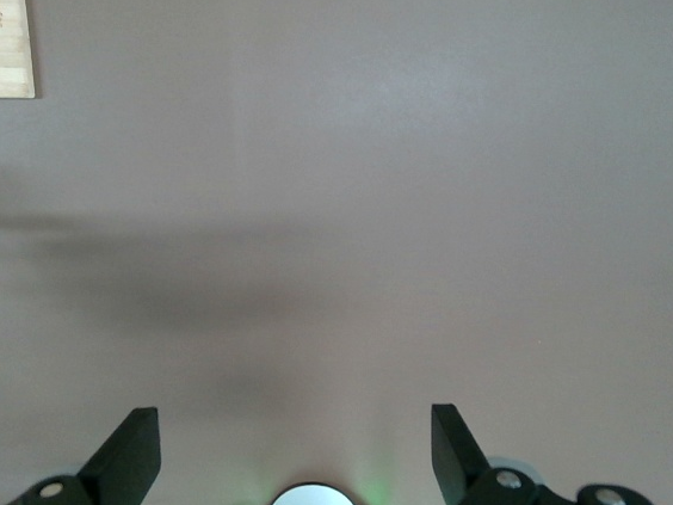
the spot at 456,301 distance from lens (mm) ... 669
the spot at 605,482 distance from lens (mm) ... 739
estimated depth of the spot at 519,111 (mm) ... 609
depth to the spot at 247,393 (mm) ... 700
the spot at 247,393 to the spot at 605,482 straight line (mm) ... 582
